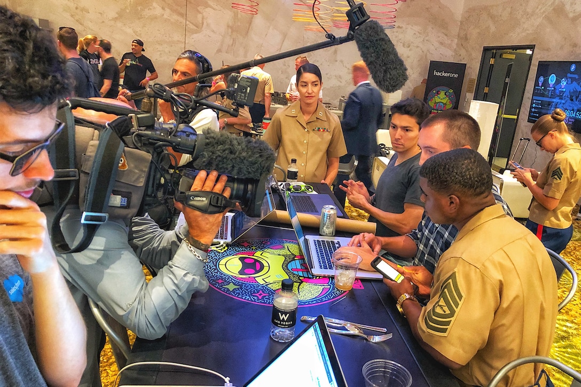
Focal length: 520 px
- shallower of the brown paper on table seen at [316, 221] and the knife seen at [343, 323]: the knife
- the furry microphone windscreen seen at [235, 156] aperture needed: 0.09m
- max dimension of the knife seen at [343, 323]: 0.23m
